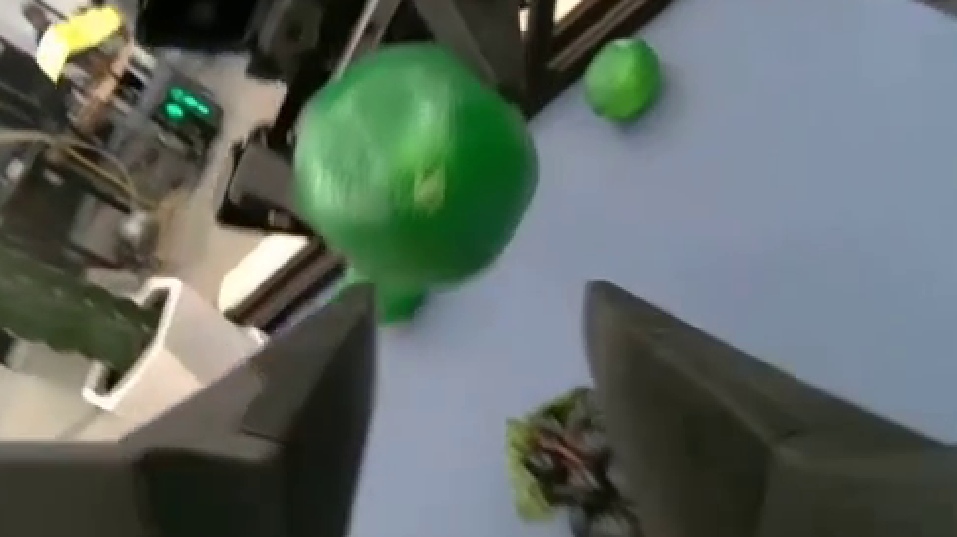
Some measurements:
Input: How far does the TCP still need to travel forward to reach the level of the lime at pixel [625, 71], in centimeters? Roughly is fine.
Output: Looks like 37 centimeters.
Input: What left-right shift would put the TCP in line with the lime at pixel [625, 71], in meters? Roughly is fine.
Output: Maybe 0.14 meters right.
